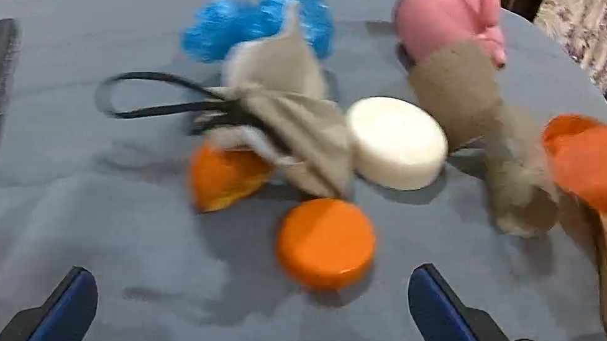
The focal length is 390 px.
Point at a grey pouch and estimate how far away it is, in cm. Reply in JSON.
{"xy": [289, 107], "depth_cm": 14.5}
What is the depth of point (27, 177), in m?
0.172
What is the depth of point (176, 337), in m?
0.129
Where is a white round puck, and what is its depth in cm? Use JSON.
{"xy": [397, 144], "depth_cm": 18.4}
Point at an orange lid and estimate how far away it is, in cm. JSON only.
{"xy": [326, 244], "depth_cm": 14.9}
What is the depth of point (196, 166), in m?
0.160
